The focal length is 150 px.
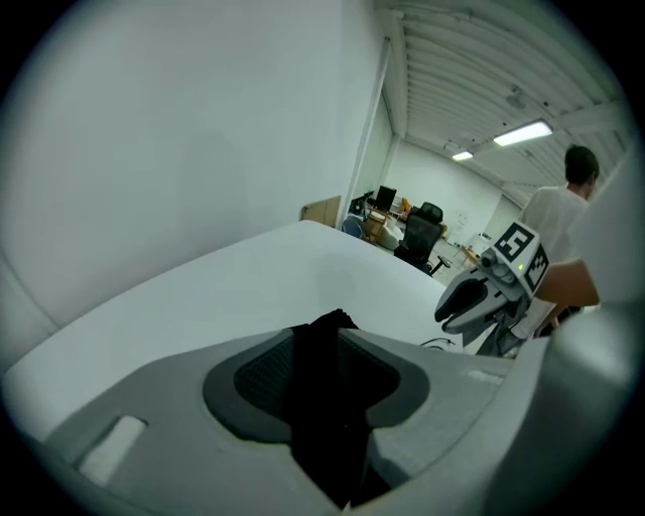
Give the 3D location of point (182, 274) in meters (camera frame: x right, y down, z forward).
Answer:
(-0.296, 0.042, 0.262)

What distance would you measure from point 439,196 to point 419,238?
334.6 centimetres

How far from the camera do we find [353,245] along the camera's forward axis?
49.7cm

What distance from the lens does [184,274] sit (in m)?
0.265

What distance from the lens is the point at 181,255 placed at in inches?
13.57

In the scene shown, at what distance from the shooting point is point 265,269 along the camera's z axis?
1.093 ft

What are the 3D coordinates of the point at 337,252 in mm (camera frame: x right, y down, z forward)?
(49, -9, 444)

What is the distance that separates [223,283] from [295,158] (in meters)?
0.608

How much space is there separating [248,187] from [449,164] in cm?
535.3

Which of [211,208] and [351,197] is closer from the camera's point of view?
[211,208]

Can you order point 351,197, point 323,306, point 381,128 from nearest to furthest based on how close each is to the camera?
point 323,306 → point 351,197 → point 381,128

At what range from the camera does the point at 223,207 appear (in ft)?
1.369

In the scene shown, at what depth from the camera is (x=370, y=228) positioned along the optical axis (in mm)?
2477

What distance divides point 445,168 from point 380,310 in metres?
5.274

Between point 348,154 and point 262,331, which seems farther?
point 348,154

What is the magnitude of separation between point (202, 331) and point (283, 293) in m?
0.158

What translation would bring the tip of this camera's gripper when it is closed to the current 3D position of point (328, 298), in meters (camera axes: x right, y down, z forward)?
(0.008, 0.034, 0.189)

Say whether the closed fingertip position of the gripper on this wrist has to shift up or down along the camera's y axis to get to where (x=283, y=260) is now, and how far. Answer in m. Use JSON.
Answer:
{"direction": "up", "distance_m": 0.041}

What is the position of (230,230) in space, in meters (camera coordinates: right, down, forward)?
(-0.311, -0.087, 0.480)

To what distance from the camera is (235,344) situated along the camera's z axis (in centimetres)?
7.3

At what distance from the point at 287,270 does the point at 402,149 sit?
498.0 cm

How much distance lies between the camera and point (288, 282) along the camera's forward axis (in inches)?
12.38

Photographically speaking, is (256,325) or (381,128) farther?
(381,128)

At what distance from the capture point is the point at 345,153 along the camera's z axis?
40.82 inches

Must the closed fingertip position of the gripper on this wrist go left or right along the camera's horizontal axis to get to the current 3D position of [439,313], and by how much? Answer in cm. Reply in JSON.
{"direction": "right", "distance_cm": 18.2}

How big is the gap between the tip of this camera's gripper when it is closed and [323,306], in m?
0.176

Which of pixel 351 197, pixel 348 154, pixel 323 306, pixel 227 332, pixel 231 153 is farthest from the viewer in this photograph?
pixel 351 197
